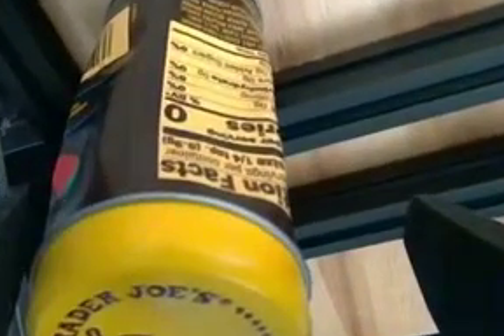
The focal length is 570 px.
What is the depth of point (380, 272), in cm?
27.0
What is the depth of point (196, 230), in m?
0.092
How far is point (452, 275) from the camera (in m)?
0.097
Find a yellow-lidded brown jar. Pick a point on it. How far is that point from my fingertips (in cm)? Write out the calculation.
Where the fingertips would meet: pixel (227, 217), depth ~ 10.9 cm
Yellow-lidded brown jar: pixel (174, 210), depth ~ 9.4 cm
Forward = object depth - fingertip depth = 9.4 - 10.9 = -1.5 cm
Right of the fingertips ~ -1.0 cm
Down from the fingertips ~ -0.4 cm
Total distance = sqrt(forward**2 + right**2 + down**2) = sqrt((-1.5)**2 + (-1.0)**2 + (-0.4)**2) = 1.8 cm
